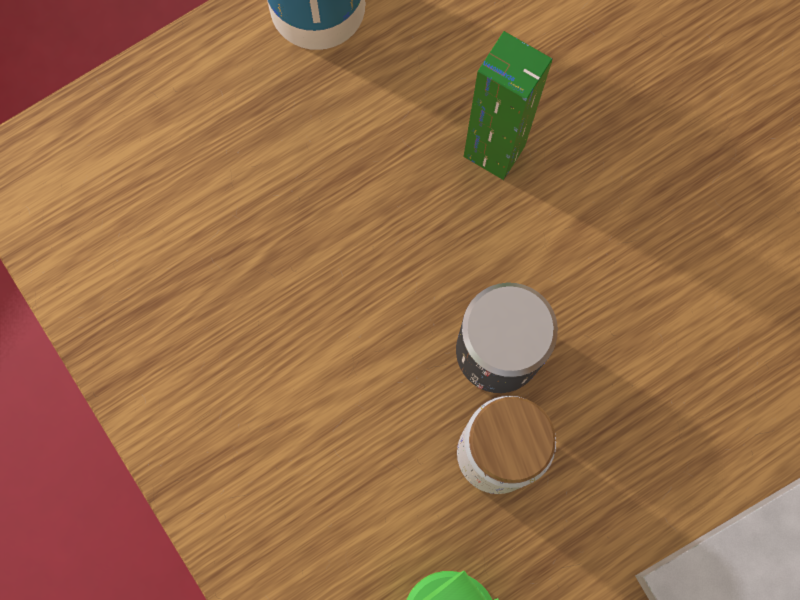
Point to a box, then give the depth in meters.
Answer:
(505, 104), 0.865 meters

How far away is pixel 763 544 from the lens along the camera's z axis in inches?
36.43

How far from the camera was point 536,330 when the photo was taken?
88.3 centimetres

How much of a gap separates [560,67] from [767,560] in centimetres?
46.3

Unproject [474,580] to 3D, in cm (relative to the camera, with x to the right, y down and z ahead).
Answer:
(6.0, 22.5, 92.1)

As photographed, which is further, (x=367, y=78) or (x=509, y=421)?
(x=367, y=78)

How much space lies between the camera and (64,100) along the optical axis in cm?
103.8

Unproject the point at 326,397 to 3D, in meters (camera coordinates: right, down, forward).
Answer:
(-0.063, 0.083, 0.983)

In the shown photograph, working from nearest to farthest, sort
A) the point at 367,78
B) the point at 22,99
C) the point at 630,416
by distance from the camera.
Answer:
the point at 630,416 → the point at 367,78 → the point at 22,99

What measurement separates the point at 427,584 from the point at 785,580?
0.287 m

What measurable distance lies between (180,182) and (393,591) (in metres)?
0.401

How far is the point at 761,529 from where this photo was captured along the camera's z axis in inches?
36.52

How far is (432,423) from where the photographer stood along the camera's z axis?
3.210 ft

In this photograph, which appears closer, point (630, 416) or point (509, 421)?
point (509, 421)

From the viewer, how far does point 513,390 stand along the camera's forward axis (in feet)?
3.199

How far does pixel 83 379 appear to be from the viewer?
986mm

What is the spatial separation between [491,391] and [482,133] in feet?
0.711

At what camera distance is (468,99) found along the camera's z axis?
1.038 meters
